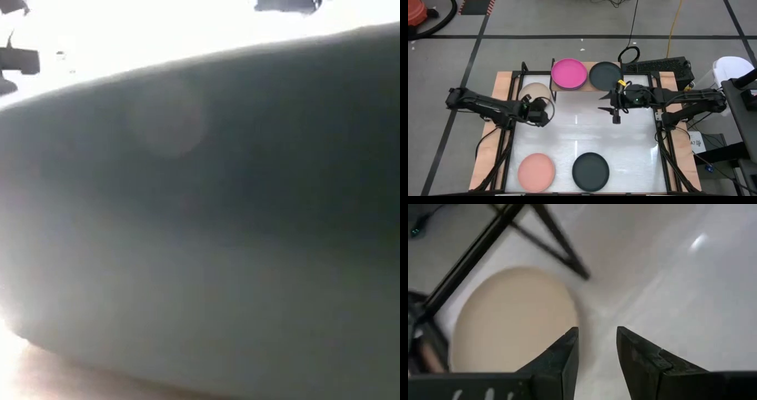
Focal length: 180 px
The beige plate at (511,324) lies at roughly 0.270 m from the camera.
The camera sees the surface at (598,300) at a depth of 0.242 m.
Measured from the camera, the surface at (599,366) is 0.223 m away.
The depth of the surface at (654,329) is 0.213 m.
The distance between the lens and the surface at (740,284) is 0.197 m.
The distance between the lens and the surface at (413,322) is 0.313 m.
